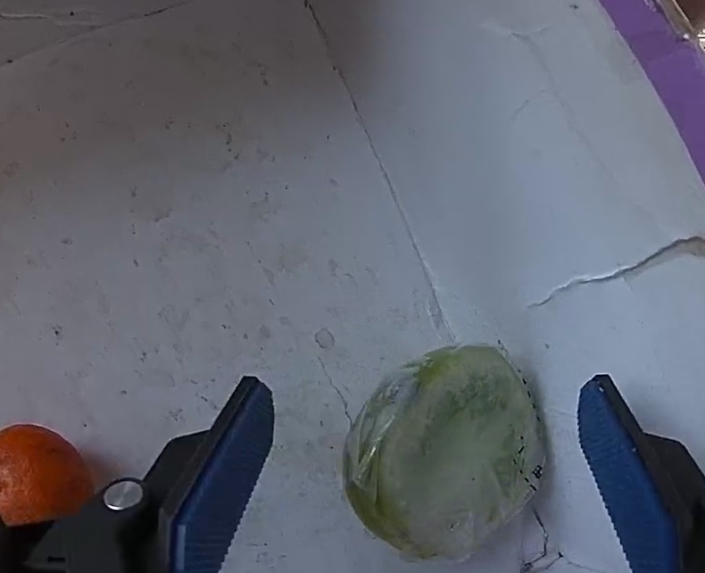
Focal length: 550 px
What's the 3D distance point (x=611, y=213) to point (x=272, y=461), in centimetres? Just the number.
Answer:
11.7
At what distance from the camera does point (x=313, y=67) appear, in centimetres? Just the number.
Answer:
18.8
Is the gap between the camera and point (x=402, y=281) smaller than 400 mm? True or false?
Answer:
true
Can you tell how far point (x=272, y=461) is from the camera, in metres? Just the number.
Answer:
0.159
